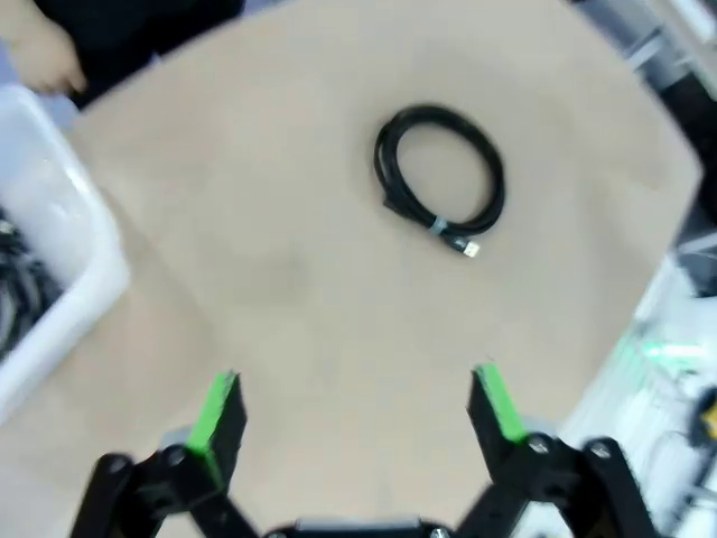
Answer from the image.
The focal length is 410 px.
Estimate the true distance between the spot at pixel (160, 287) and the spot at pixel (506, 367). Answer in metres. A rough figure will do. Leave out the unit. 0.34
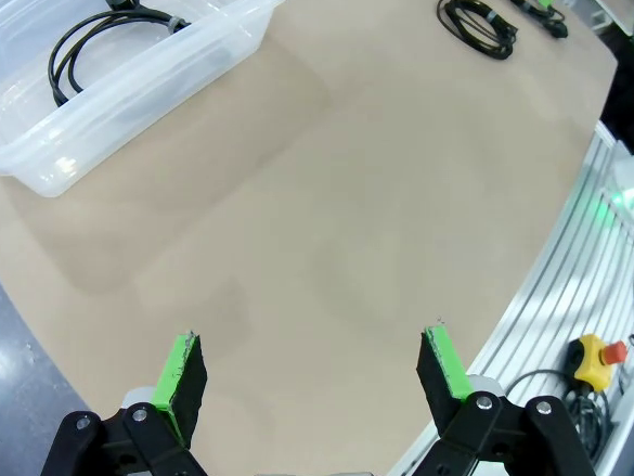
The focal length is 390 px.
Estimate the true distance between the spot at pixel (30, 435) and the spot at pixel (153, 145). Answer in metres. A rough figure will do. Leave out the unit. 1.15
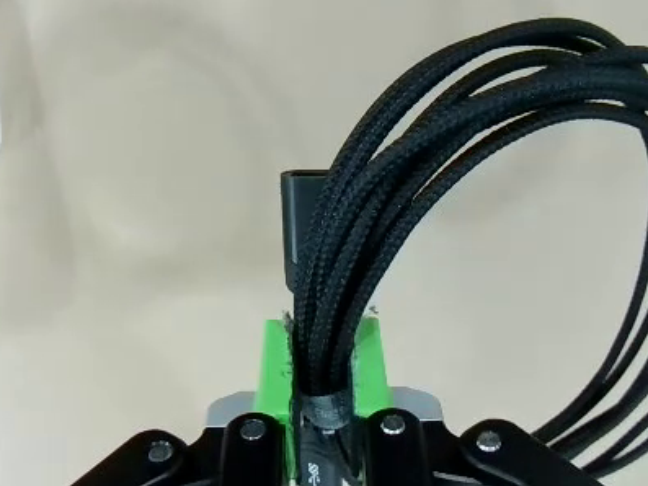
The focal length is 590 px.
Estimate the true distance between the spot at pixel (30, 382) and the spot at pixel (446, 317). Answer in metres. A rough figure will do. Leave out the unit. 0.27
